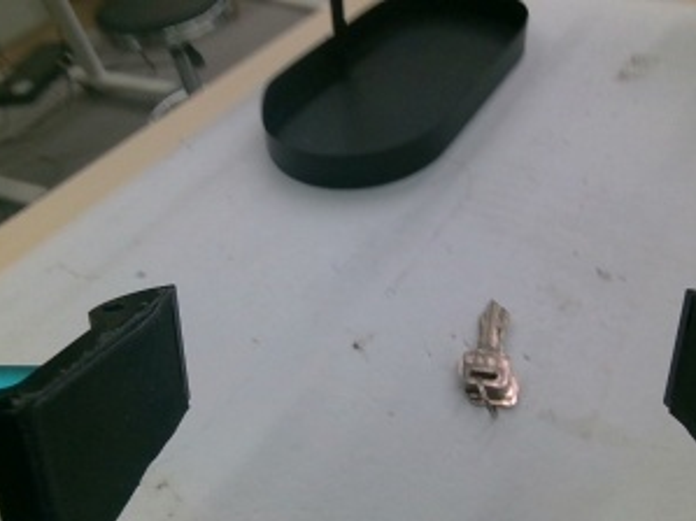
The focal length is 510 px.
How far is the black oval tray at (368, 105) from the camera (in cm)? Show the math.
True size ≈ 17.5 cm
Edge pixels: (266, 94), (487, 94)
Size in pixels = 487 - 266 = 221 px
Depth = focal length · true size / size in pixels = 510 · 17.5 / 221 = 40.4 cm
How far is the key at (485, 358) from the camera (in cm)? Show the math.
True size ≈ 2.3 cm
Edge pixels: (461, 362), (507, 356)
Size in pixels = √((507 - 461)² + (362 - 356)²) = 46 px
Depth = focal length · true size / size in pixels = 510 · 2.3 / 46 = 25.5 cm
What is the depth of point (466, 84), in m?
0.432
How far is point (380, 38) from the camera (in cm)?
49.8
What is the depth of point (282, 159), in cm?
36.3
